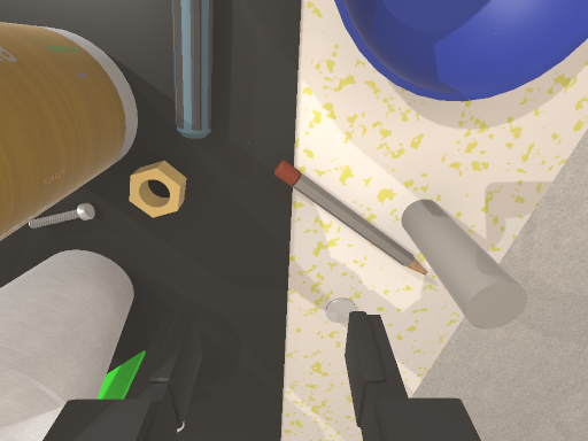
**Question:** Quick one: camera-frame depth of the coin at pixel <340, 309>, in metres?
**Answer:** Roughly 0.237 metres from the viewpoint.

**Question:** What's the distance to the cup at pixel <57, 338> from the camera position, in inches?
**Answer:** About 5.8 inches.

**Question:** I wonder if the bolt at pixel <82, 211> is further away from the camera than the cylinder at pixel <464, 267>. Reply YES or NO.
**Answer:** YES

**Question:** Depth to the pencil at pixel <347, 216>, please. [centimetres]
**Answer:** Roughly 19.4 centimetres.

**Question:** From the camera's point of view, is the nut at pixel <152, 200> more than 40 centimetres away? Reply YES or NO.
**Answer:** NO

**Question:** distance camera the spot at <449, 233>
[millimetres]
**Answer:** About 166 millimetres from the camera.

